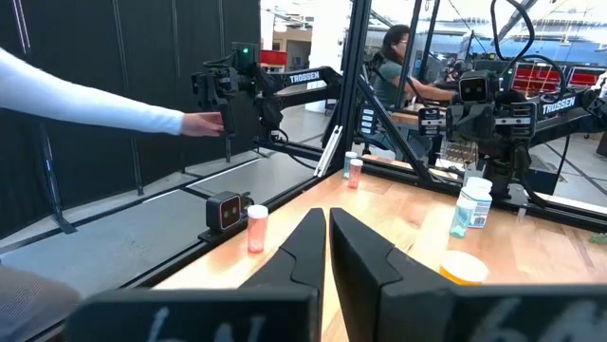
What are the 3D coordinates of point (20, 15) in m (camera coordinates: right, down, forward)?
(-1.610, -0.871, 1.727)

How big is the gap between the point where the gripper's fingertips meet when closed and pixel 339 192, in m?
0.550

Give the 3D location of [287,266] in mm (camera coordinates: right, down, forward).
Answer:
(-3, 20, 64)

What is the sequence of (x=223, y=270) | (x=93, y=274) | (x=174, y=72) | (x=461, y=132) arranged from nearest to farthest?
(x=223, y=270)
(x=461, y=132)
(x=93, y=274)
(x=174, y=72)

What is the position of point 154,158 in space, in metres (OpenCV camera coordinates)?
(-1.422, -0.106, 2.900)

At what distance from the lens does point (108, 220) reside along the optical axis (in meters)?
2.289

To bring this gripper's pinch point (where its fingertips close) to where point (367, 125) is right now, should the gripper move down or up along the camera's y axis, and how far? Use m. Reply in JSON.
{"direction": "up", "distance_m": 0.139}

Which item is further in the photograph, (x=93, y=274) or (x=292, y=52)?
(x=292, y=52)

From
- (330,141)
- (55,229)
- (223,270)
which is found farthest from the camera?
(55,229)

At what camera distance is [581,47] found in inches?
128.04

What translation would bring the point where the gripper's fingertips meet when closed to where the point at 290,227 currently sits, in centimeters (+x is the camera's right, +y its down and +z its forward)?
(-3.1, 7.5, 38.7)

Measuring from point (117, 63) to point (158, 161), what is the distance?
3.331 feet

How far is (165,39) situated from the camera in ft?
8.243

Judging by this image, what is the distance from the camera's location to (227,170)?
3529 mm

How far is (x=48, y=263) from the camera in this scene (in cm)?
177.8

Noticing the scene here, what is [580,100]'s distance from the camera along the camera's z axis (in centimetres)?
63.9

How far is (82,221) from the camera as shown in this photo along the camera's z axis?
7.295ft

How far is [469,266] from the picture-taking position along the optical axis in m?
0.320

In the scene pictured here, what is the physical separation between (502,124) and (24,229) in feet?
8.908

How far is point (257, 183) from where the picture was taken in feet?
10.525

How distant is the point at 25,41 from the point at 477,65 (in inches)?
92.37

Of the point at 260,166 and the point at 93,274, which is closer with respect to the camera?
the point at 93,274

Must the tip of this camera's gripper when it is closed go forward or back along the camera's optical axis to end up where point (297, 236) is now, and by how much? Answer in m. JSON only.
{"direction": "back", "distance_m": 0.029}

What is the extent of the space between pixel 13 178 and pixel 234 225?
7.348 ft

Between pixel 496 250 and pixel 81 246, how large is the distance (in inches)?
91.21

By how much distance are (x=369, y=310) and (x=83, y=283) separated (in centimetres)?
209.0

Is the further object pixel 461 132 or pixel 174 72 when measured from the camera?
pixel 174 72
